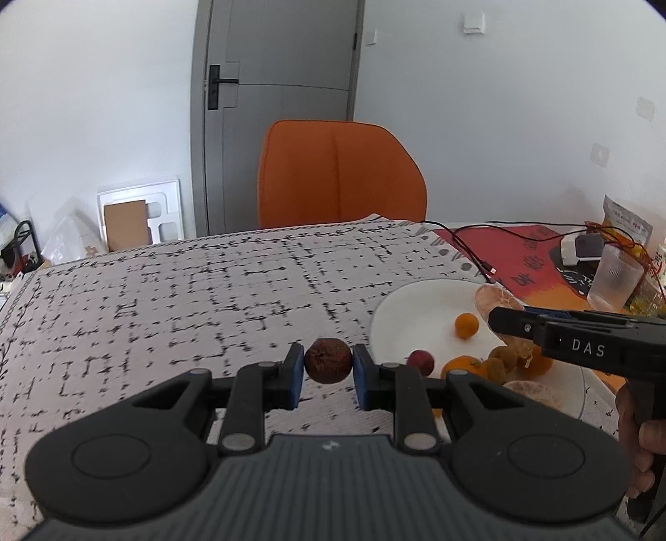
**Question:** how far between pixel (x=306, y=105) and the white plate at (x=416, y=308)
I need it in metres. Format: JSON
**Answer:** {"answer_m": 1.527}

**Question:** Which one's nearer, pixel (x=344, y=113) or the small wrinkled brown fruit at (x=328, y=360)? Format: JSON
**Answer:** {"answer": "small wrinkled brown fruit at (x=328, y=360)"}

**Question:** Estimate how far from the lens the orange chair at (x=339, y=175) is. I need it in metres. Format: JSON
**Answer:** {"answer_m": 0.763}

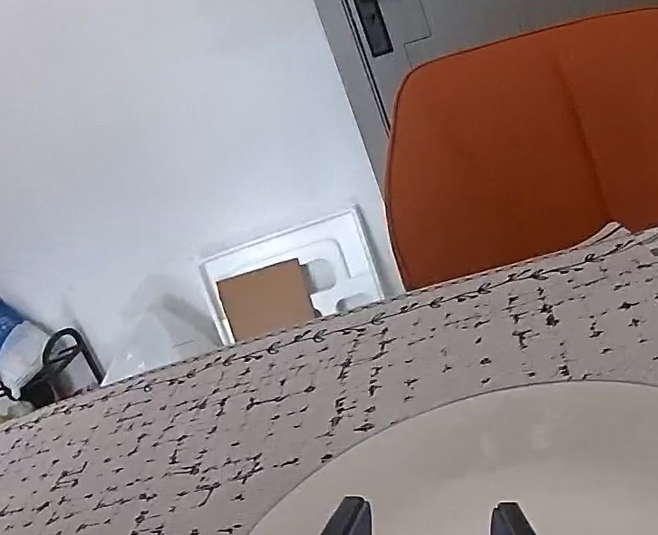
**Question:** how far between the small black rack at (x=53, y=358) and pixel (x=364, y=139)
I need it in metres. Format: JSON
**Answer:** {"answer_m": 1.086}

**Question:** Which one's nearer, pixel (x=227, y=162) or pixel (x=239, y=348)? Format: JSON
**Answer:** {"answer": "pixel (x=239, y=348)"}

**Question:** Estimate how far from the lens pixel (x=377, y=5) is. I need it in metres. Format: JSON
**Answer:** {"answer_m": 1.564}

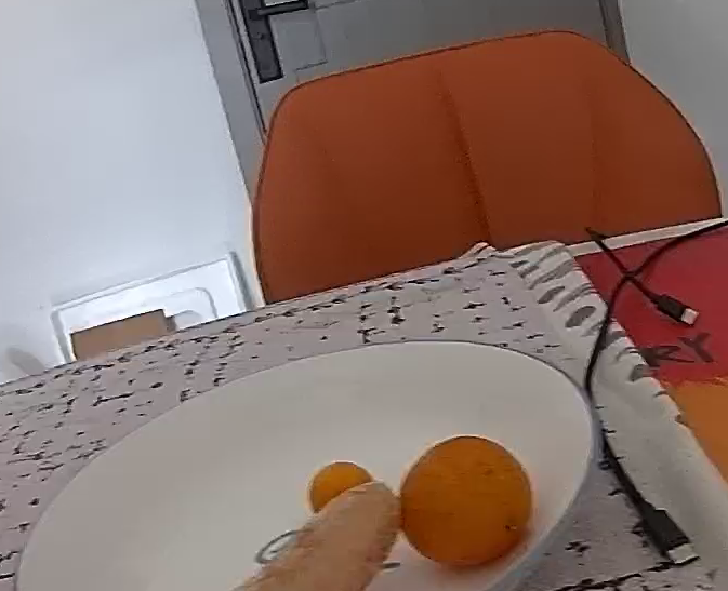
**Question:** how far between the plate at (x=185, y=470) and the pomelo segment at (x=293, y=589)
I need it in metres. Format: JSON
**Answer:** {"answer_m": 0.130}

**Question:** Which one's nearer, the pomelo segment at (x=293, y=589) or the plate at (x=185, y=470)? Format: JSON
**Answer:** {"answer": "pomelo segment"}

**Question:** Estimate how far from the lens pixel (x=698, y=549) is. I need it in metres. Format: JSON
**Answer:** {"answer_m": 0.225}

